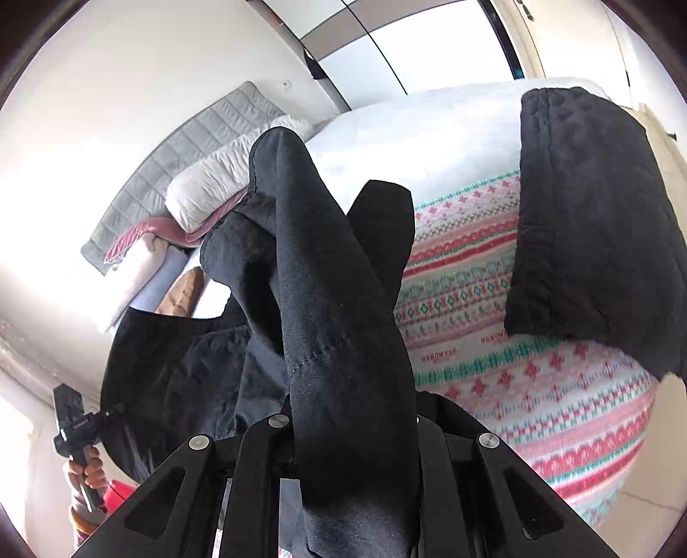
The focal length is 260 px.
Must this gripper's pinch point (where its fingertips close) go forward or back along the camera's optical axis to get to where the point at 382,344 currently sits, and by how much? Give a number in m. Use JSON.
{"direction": "back", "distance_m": 0.042}

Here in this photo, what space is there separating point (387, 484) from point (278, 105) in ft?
7.44

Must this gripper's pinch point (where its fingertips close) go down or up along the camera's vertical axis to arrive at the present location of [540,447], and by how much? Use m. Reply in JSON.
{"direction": "down", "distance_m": 0.086}

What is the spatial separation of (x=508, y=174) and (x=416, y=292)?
0.29 metres

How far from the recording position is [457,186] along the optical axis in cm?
41.5

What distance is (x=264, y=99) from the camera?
4.846ft

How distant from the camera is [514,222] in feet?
0.99

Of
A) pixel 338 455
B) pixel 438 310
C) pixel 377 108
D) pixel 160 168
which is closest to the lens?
pixel 338 455

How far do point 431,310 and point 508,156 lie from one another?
0.37m

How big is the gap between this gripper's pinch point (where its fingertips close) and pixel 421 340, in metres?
0.16

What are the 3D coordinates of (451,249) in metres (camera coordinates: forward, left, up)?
(0.336, -0.142, 0.067)

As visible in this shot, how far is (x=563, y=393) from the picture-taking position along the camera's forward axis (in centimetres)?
16.2

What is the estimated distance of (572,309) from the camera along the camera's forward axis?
0.16m

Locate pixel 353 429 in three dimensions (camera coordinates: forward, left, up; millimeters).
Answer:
(73, -2, -39)

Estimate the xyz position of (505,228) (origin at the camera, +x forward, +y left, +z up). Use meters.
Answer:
(0.304, -0.214, 0.094)

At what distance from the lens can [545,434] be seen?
0.502 feet

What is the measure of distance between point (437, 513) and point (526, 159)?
436 mm

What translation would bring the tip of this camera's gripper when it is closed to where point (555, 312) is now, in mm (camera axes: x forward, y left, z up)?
(45, -176, 24)

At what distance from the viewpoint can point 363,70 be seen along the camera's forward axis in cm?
145.3

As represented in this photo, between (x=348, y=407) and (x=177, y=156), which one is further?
(x=177, y=156)

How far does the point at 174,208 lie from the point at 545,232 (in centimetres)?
138.7

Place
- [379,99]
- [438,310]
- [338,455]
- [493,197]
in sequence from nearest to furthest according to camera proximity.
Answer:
[338,455] → [438,310] → [493,197] → [379,99]

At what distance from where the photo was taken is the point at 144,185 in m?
1.18

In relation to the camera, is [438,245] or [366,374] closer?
[366,374]

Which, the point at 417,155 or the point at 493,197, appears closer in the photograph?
the point at 493,197

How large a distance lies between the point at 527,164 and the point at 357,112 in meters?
1.18

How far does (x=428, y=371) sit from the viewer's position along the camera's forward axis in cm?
24.5
